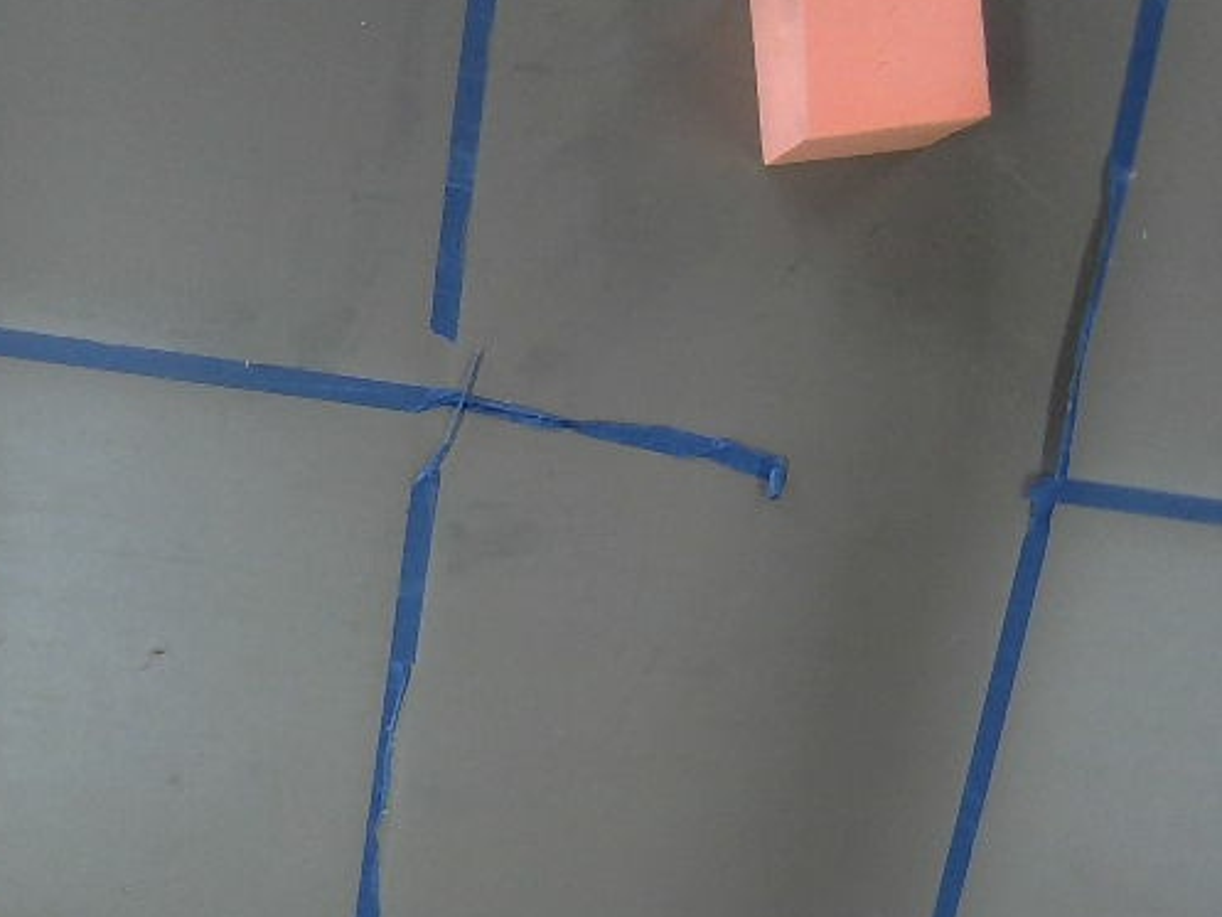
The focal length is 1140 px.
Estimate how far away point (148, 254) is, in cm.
40.8
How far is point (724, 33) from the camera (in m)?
0.401
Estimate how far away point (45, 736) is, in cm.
44.5
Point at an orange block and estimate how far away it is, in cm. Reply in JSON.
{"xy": [866, 67], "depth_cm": 35.0}
